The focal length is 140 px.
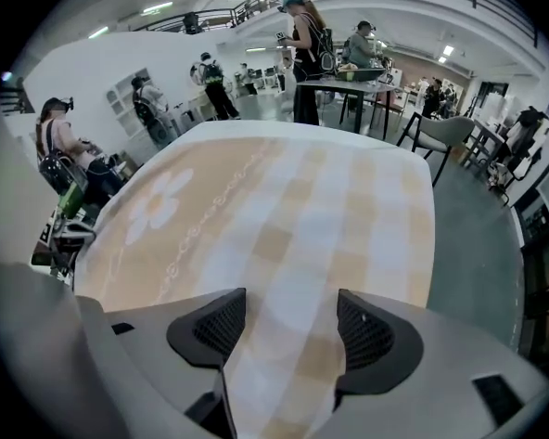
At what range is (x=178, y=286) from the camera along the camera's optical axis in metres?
0.121

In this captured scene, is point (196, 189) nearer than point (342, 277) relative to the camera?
No

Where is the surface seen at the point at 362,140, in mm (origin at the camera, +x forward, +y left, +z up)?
(199, -150, 141)

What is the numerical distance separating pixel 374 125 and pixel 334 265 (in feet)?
8.443

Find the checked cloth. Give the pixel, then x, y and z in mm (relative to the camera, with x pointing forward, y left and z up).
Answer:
(289,201), at (151, -17, 19)

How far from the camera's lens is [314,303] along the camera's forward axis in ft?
0.302

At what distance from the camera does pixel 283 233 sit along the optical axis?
131 mm

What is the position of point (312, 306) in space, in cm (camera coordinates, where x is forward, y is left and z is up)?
(9.1, -2.7, -6.5)

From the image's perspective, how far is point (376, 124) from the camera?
1632mm

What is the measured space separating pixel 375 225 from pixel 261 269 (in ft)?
0.375

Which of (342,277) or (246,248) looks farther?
(246,248)

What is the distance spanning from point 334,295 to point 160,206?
10.94 inches

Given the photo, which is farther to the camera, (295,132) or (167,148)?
(167,148)

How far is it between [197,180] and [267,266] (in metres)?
0.193

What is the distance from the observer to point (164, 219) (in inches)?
7.24

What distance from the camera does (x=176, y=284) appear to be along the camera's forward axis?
0.402 ft

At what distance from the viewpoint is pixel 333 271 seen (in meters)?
0.102

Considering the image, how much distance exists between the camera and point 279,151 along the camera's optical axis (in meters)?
0.215
